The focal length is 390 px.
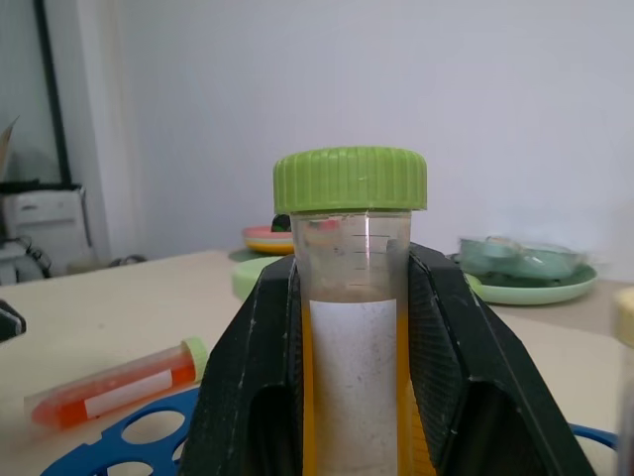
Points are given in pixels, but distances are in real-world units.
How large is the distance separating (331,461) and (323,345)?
0.083 feet

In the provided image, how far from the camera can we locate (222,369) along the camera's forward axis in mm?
62

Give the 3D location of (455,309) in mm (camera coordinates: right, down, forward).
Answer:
(25, 13, 68)

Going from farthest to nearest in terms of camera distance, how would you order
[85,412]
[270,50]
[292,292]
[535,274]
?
[270,50] → [535,274] → [85,412] → [292,292]

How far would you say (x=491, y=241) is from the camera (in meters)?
0.461

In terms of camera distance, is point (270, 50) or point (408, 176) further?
point (270, 50)

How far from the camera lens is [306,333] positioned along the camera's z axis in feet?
0.274

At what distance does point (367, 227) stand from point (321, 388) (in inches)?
1.40

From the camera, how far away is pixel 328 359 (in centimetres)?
8.1

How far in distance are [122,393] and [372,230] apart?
0.261 m

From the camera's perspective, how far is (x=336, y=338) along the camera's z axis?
0.261ft

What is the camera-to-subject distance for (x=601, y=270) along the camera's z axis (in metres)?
0.508

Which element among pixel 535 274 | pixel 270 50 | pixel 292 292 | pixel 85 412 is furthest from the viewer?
pixel 270 50

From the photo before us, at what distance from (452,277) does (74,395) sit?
272 mm

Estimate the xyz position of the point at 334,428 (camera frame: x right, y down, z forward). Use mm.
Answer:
(5, 40, 82)

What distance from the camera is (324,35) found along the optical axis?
757 millimetres

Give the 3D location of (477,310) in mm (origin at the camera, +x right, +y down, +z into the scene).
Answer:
(29, 13, 68)

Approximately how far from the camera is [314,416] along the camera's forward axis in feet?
0.276

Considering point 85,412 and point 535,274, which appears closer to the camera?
point 85,412

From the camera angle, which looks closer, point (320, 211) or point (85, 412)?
point (320, 211)

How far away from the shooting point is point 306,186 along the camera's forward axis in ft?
0.246

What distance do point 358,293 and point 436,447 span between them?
31 millimetres
